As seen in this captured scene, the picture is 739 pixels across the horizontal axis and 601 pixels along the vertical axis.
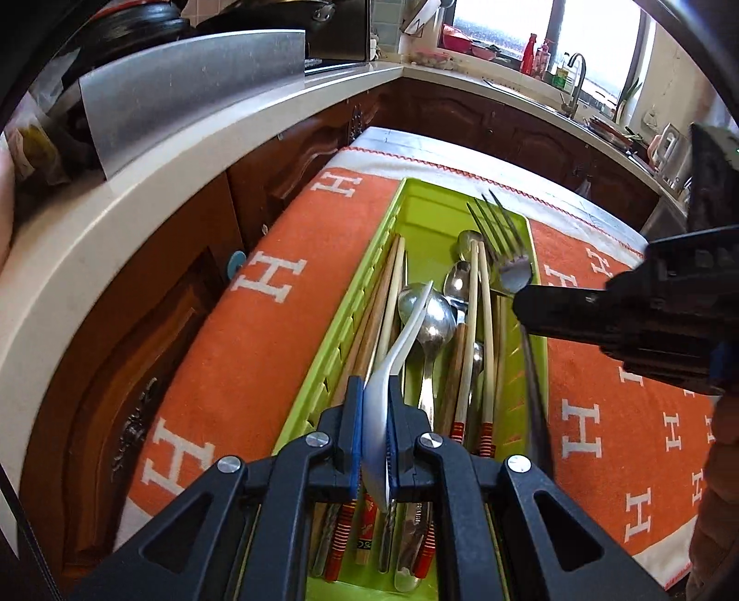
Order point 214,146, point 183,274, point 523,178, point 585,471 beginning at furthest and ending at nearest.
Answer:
point 523,178 → point 183,274 → point 214,146 → point 585,471

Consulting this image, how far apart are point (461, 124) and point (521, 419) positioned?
3.154ft

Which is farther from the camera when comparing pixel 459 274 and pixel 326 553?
pixel 459 274

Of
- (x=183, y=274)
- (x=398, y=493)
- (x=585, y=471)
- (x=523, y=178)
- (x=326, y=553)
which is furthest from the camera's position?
(x=523, y=178)

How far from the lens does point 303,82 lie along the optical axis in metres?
0.303

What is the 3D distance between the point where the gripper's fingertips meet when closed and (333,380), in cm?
2.4

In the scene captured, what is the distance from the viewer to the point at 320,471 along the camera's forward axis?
2.76 inches

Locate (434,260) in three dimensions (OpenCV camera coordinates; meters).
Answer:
(0.056, -0.045, 0.233)

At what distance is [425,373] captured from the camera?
165 mm

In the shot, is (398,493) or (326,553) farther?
(326,553)

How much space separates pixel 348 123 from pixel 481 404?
1.792 feet

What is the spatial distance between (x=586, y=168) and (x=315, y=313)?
1.095m

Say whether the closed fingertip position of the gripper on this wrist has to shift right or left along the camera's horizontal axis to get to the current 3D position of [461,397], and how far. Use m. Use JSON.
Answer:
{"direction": "right", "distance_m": 0.052}

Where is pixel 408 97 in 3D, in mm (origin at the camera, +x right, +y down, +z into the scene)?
(134, -719, 736)

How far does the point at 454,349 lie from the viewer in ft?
0.561

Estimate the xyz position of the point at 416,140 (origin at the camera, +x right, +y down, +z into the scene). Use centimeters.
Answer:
(8.5, -30.3, 42.4)

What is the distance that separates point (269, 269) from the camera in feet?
0.685

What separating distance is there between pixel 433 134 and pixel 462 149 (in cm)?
50.9

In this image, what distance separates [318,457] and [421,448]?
0.097ft

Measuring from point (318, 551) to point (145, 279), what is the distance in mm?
218

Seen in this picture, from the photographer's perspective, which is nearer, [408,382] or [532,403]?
[532,403]

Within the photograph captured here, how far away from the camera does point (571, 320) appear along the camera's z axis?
9.1 centimetres

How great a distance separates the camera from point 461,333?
174 millimetres

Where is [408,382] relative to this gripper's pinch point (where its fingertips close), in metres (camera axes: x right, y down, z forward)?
(0.025, 0.006, 0.037)

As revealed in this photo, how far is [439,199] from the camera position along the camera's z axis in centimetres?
23.5

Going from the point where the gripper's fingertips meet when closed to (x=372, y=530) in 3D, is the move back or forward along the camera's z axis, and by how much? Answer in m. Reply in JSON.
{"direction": "back", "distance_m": 0.019}

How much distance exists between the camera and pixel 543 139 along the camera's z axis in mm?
691
